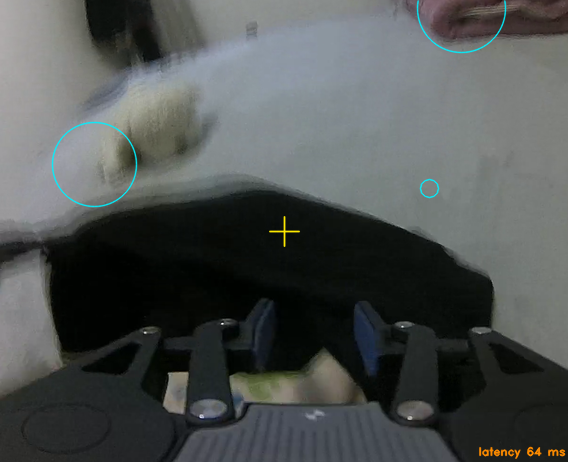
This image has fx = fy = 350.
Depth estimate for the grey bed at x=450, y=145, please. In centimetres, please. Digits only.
35.7
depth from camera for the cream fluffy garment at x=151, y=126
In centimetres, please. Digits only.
53.6
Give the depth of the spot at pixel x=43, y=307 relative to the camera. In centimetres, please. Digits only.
38.3
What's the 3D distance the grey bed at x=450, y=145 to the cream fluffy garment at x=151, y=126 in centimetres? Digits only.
45.2
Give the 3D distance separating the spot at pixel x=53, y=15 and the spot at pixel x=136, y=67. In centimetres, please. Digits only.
84.4
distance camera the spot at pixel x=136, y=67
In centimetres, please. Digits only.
235.9
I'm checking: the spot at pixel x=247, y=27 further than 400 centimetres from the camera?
no
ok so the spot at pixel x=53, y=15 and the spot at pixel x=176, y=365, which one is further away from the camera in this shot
spot at pixel x=53, y=15
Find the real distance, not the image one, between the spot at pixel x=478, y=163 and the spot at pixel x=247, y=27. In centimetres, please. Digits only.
242.7
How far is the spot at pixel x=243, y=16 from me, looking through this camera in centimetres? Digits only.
218.4
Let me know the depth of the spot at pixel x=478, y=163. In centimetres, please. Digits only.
32.0
